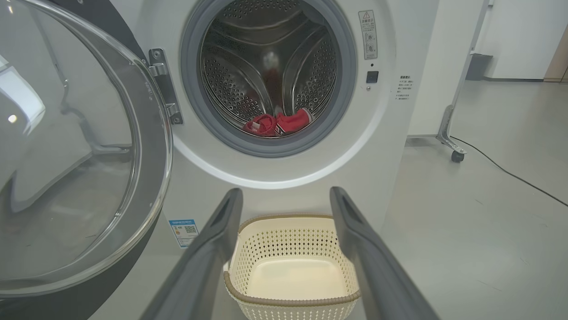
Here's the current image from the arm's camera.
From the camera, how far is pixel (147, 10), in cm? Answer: Around 36.7 centimeters
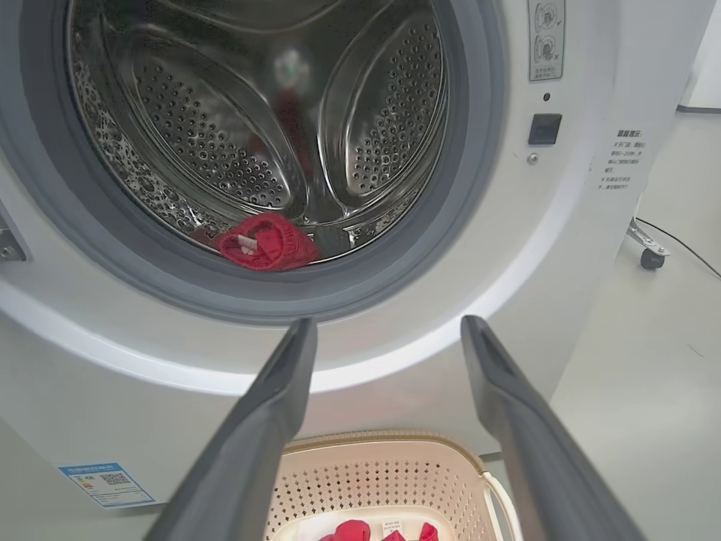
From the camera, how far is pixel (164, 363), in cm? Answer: Around 35.7 centimeters
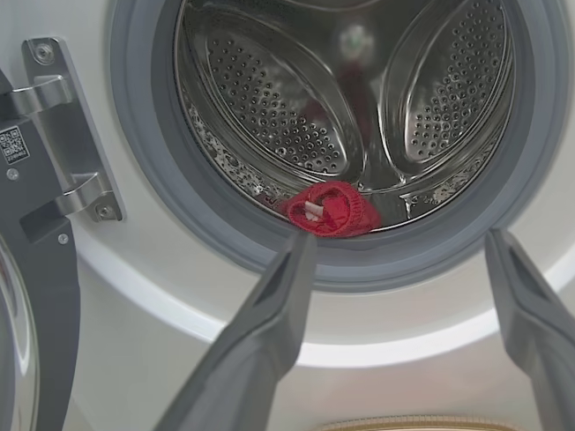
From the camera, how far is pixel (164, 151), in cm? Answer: Around 37.2 centimeters
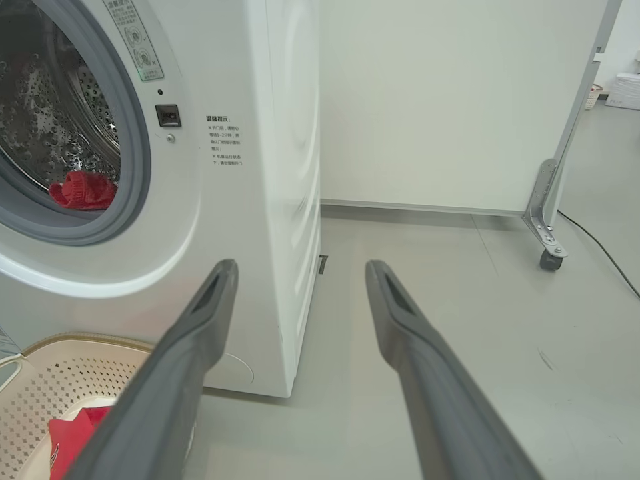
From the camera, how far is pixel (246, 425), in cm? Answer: Around 52.1 centimeters
